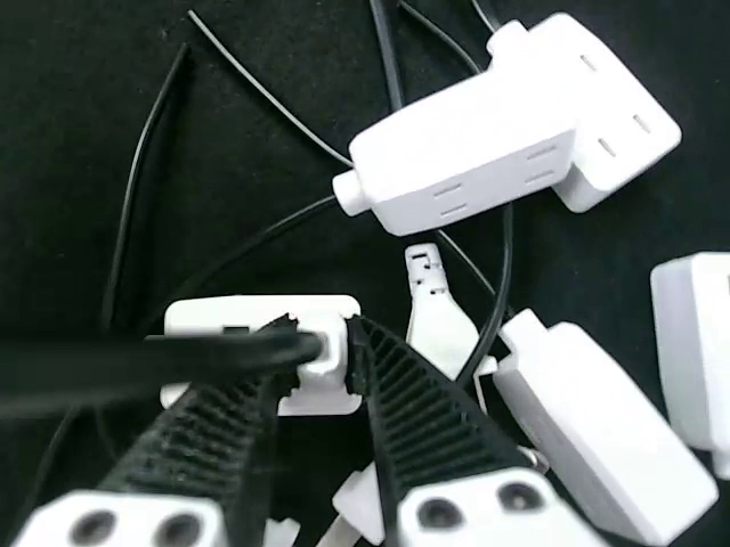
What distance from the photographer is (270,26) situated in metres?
0.158

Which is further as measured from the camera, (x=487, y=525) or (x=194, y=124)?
(x=194, y=124)

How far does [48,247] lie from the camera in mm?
147

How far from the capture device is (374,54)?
158 millimetres

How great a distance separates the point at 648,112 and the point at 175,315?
0.434 feet

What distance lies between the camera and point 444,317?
135 millimetres

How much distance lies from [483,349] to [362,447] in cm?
4.2

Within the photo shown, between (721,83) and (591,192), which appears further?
(721,83)

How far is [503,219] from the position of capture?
5.33 inches

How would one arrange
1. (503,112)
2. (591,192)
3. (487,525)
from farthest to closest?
(591,192) → (503,112) → (487,525)

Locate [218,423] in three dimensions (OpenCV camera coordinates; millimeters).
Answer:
(-25, 28, 94)

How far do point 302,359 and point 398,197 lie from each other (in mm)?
42

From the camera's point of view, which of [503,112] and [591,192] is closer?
[503,112]

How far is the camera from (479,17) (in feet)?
0.521

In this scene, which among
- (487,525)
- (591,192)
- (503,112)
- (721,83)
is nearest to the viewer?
(487,525)

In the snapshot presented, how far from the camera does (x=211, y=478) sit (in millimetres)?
82

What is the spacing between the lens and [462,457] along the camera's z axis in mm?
87

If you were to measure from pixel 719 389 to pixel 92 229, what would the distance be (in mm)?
170

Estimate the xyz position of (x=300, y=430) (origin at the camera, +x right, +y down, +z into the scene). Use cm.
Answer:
(-1.5, 4.4, 14.0)

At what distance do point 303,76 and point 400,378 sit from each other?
0.097 meters

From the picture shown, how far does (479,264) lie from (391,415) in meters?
0.064

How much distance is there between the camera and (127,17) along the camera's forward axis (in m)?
0.158

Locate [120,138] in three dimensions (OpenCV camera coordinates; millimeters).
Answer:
(-69, -37, 152)
